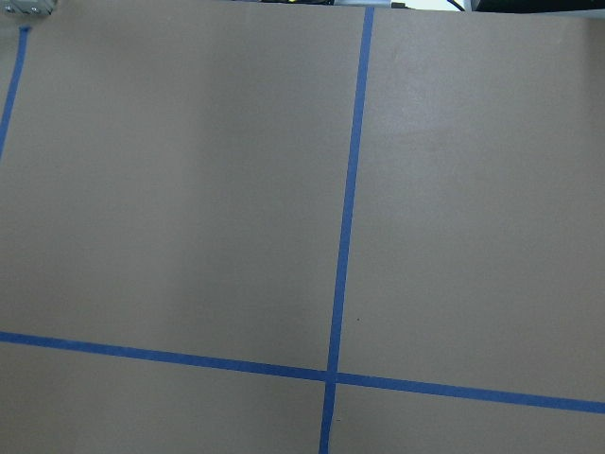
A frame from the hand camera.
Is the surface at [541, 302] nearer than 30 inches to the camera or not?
Yes.
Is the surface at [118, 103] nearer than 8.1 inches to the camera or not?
No.
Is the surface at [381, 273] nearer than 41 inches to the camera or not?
Yes.
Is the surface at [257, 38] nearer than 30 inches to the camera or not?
Yes.
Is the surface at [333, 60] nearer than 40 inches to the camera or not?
Yes.
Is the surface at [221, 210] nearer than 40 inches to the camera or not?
Yes.
